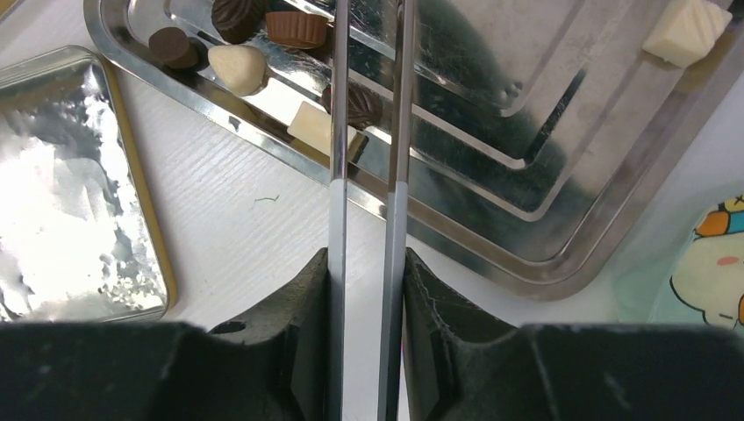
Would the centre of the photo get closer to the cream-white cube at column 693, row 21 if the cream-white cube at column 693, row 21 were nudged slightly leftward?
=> yes
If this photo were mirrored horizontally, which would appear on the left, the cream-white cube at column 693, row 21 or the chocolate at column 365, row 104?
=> the cream-white cube
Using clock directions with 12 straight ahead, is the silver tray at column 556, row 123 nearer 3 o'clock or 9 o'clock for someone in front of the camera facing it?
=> 9 o'clock
